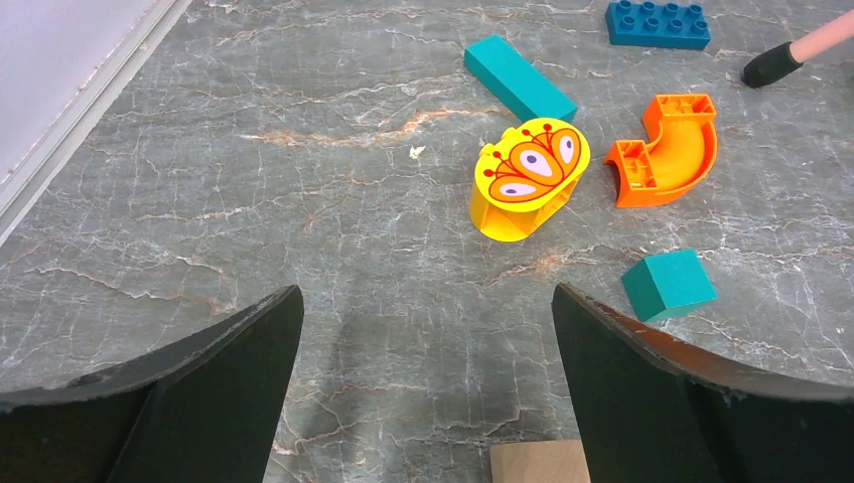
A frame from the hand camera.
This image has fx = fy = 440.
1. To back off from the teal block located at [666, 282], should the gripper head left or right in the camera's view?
left
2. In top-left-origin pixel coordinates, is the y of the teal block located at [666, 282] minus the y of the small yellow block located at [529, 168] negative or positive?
positive
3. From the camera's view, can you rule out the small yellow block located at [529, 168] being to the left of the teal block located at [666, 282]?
no
